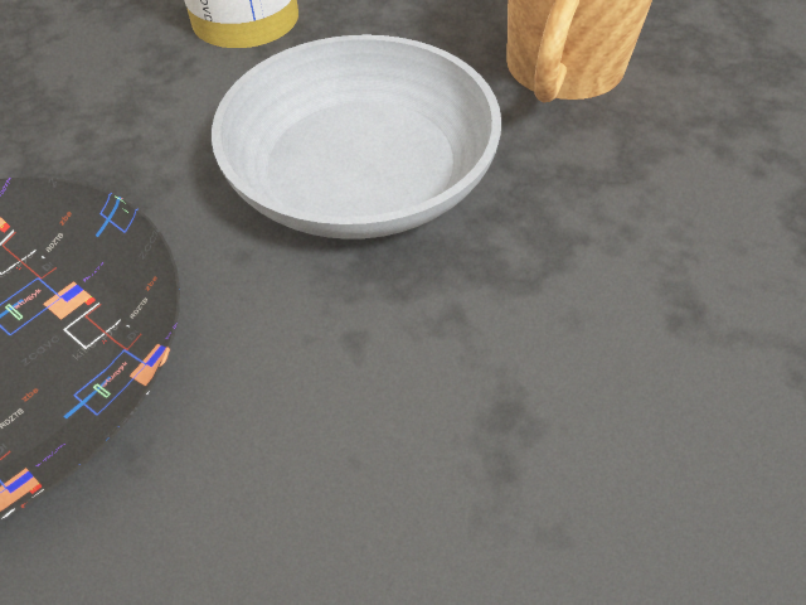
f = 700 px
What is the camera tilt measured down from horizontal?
approx. 53 deg
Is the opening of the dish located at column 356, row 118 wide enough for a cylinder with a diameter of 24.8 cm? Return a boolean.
false
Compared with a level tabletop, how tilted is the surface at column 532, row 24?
approx. 85 deg
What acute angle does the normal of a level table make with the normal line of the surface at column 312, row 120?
approx. 1 deg
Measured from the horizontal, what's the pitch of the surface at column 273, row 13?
approx. 89 deg
